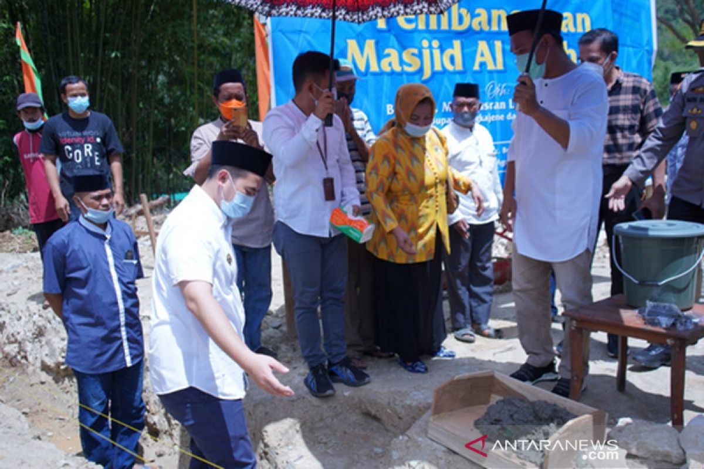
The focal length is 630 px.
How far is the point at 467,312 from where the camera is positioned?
16.5 ft

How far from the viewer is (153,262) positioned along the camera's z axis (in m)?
7.18

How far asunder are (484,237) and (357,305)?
1294 mm

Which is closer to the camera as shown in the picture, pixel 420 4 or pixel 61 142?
pixel 420 4

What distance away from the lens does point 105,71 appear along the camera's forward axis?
30.1 ft

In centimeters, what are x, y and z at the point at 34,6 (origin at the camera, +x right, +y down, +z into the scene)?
(-443, -318, 883)

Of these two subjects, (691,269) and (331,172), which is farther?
(331,172)

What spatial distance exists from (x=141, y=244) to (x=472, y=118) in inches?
198

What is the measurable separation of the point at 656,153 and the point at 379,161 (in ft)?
5.50

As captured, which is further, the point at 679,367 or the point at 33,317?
the point at 33,317

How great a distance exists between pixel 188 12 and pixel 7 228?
14.0 ft

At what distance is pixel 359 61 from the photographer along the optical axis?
5637mm

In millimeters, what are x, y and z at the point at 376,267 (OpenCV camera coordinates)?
(168, 220, 4273)

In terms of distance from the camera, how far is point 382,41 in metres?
5.75

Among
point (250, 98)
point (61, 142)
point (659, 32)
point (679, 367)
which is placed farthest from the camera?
point (659, 32)

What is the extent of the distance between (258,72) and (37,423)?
3.32m

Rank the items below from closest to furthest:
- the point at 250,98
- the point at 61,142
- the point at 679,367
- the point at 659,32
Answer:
the point at 679,367 → the point at 61,142 → the point at 250,98 → the point at 659,32

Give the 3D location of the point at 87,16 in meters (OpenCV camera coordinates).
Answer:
(-3.83, -3.16, 9.16)

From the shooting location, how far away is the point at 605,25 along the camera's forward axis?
270 inches

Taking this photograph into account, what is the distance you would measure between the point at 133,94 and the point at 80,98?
464 cm

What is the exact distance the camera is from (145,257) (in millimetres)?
7680

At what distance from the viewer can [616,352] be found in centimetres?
442

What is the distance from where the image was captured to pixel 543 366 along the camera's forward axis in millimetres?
3826
